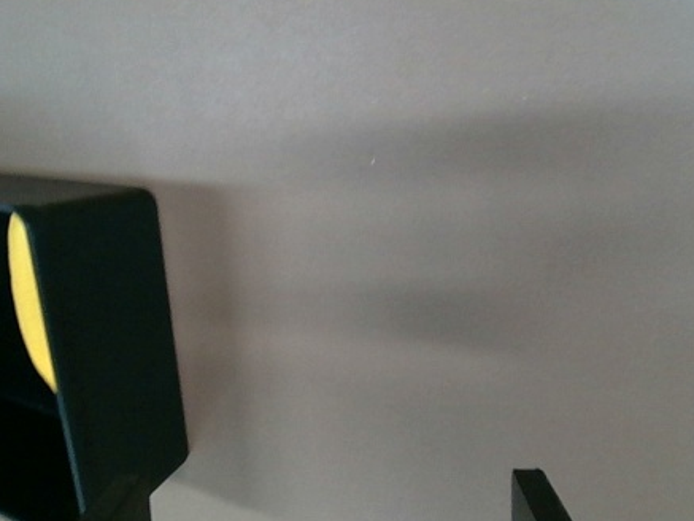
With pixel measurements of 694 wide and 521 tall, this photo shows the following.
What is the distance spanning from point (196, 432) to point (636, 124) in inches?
14.88

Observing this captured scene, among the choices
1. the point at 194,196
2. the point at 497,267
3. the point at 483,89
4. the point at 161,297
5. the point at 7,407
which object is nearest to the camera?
the point at 483,89

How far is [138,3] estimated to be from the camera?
0.384m

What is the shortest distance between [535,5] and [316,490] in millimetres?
335

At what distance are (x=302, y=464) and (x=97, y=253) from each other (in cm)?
19.7

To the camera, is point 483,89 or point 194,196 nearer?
point 483,89

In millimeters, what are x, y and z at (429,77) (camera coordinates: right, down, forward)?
(41, -91, 304)

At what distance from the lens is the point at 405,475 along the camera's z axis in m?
0.386

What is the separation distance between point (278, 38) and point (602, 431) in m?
0.272

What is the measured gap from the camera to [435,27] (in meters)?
0.295

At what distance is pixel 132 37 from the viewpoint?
0.395m

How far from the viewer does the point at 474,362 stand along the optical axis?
33.8 cm

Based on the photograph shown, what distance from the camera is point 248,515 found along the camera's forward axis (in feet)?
1.566

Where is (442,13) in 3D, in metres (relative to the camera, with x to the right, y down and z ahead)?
(0.046, -0.118, 0.292)

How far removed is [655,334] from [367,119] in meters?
0.179

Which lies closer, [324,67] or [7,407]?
[324,67]

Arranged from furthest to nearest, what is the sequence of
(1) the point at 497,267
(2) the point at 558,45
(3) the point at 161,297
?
(3) the point at 161,297 → (1) the point at 497,267 → (2) the point at 558,45

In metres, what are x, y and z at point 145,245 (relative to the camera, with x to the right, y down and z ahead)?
(-0.137, -0.010, 0.423)

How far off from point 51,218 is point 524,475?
31.0 centimetres

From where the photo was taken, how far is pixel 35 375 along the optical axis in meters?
0.568

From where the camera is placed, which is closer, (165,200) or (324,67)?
(324,67)

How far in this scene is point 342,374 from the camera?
0.388 m

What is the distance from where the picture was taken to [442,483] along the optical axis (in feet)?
1.225
